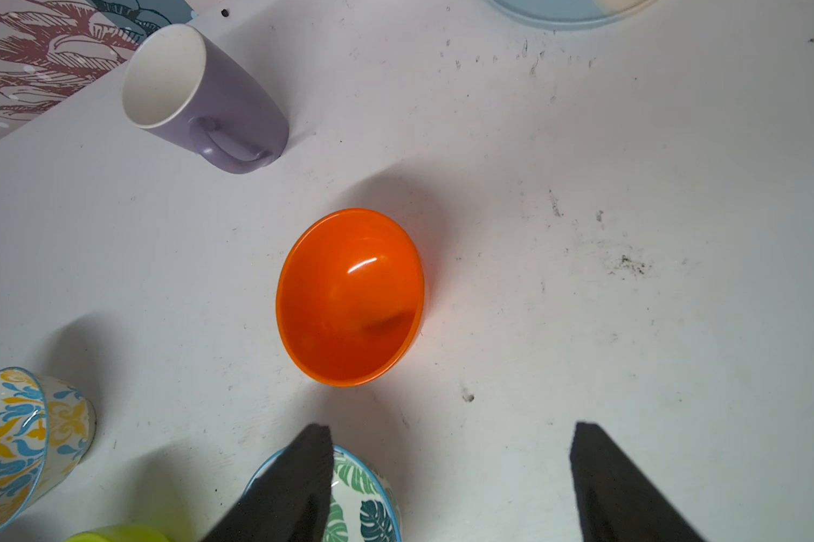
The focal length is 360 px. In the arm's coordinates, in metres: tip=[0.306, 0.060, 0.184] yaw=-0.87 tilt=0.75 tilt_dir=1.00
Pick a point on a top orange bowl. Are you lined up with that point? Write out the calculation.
Top orange bowl: at (350, 288)
Going straight down, the gripper lands at: (517, 374)
Offset right in the image ≈ -0.128 m
Offset up in the image ≈ 0.058 m
Image right, in the arm's axes = (cos(yaw), sin(yaw)) = (cos(-0.87), sin(-0.87)) = (0.645, -0.764)
Image up, in the arm's axes = (-sin(yaw), cos(yaw)) = (0.764, 0.645)
Move = offset right × image right + offset up × image up = -0.128 × (0.645, -0.764) + 0.058 × (0.764, 0.645) = (-0.038, 0.135) m
Goal = tip + move = (0.306, 0.060) + (-0.038, 0.135) = (0.268, 0.195) m
Length of the move = √((-0.038)² + 0.135²) = 0.140 m
Lined up (within 0.02 m)? 0.140 ≥ 0.02, so no
